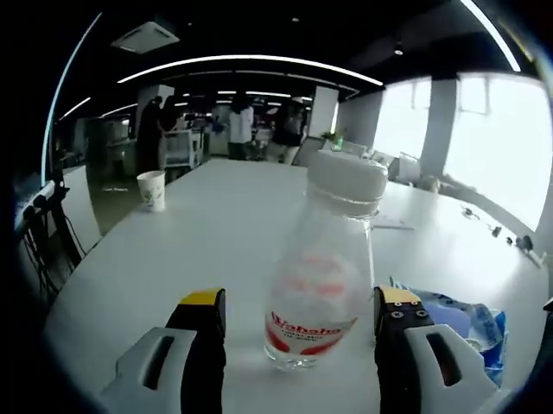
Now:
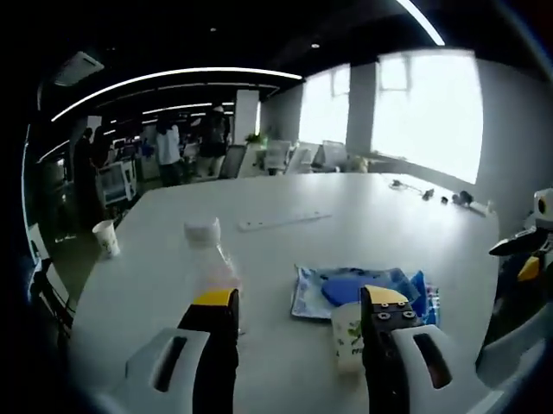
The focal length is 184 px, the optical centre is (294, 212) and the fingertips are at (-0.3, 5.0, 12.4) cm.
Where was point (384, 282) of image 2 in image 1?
[469, 316]
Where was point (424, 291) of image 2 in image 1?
[503, 336]
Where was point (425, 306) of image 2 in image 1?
[500, 351]
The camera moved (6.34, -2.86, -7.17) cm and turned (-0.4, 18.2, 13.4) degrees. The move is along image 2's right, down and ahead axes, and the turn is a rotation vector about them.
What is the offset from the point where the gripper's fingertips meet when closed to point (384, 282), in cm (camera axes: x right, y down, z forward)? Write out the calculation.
Match in image 1: (469, 316)
Lens distortion: too large to triangulate
Estimated depth ≈ 29.6 cm
Right of the camera ≈ 16.7 cm
Down from the camera ≈ 13.1 cm
From the fingertips = (right, down, depth) − fingertips = (16.7, 13.1, 29.6) − (-0.3, 5.0, 12.4) = (17.0, 8.1, 17.2) cm
Between the fingers? no
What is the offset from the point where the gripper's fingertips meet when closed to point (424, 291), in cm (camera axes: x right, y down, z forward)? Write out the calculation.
Match in image 1: (503, 336)
Lens distortion: too large to triangulate
Estimated depth ≈ 23.6 cm
Right of the camera ≈ 22.5 cm
Down from the camera ≈ 13.7 cm
From the fingertips = (right, down, depth) − fingertips = (22.5, 13.7, 23.6) − (-0.3, 5.0, 12.4) = (22.8, 8.7, 11.2) cm
Between the fingers? no
